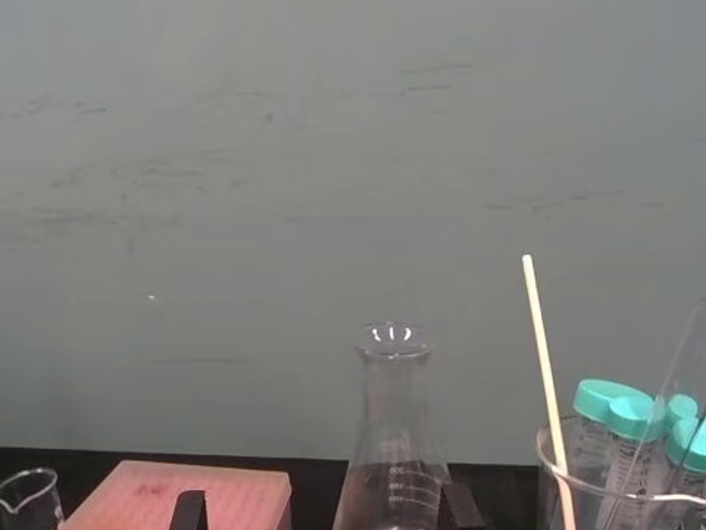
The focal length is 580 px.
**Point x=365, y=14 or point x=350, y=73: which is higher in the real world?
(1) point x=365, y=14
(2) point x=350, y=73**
1

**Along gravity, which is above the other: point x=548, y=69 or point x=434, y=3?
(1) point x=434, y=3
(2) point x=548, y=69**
1

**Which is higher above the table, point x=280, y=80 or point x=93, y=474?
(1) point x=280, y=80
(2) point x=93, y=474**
1

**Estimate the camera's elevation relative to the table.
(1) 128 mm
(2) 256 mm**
2

